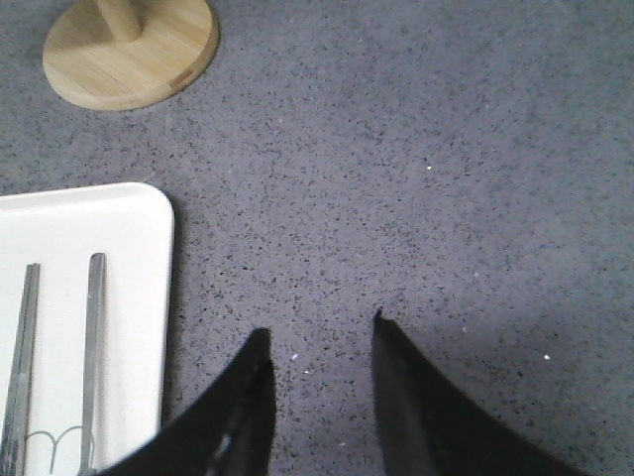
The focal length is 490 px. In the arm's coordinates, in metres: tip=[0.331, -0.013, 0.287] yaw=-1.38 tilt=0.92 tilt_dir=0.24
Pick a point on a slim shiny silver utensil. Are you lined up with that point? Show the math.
Slim shiny silver utensil: pixel (18, 397)
Where the gripper would land if lowered vertically: (350, 458)
Offset right in the picture: about -0.193 m
Offset up in the picture: about 0.037 m
Picture right, in the arm's axes = (cos(yaw), sin(yaw)) = (cos(-1.38), sin(-1.38)) = (0.190, -0.982)
Picture up, in the arm's axes = (-sin(yaw), cos(yaw)) = (0.982, 0.190)
Move = offset right * picture right + offset up * picture up = -0.193 * (0.190, -0.982) + 0.037 * (0.982, 0.190) = (0.000, 0.197) m
New position = tip + move = (0.331, -0.013) + (0.000, 0.197) = (0.331, 0.184) m
Distance to move = sqrt(0.000^2 + 0.197^2) = 0.197 m
Lined up (within 0.02 m)? 0.197 >= 0.02, so no
